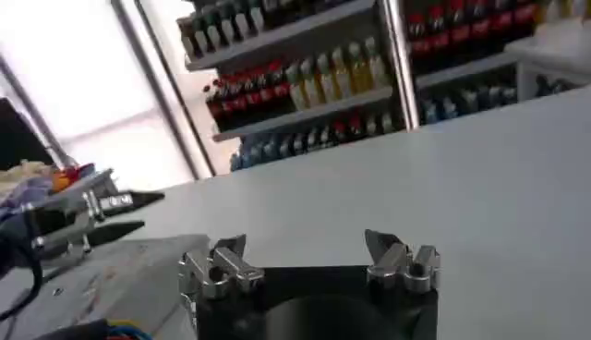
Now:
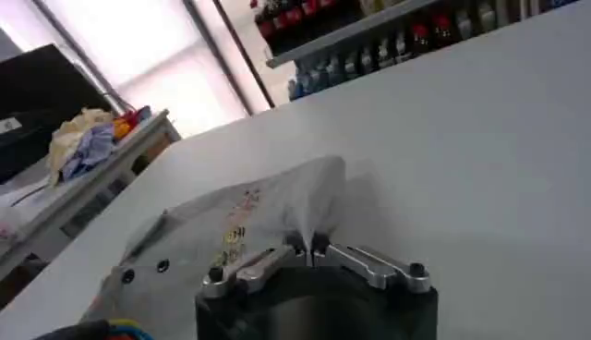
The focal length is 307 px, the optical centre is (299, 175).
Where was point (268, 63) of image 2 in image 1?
[213, 137]
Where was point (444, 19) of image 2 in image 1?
[358, 121]
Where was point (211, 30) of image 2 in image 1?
[168, 102]
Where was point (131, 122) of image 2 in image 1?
[72, 177]
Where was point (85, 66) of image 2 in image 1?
[32, 118]
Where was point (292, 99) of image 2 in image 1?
[233, 170]
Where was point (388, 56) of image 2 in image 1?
[315, 143]
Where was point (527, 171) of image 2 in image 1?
[328, 227]
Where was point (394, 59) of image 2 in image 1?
[320, 146]
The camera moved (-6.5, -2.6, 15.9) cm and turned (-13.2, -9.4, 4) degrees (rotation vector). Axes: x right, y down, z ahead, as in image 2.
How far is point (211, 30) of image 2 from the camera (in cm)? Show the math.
Same point in image 1: (168, 102)
Lens distortion: small
Without the rotation = (168, 102) rotated by (13.2, 9.4, -4) degrees = (209, 36)
Parallax in y = 36 − 30 = 6 px, too small to triangulate
Depth ≈ 202.1 cm
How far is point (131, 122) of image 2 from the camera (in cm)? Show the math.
Same point in image 1: (72, 177)
Lens distortion: small
Without the rotation = (72, 177) rotated by (13.2, 9.4, -4) degrees = (137, 121)
Parallax in x = 137 − 131 = 6 px, too small to triangulate
Depth ≈ 128.2 cm
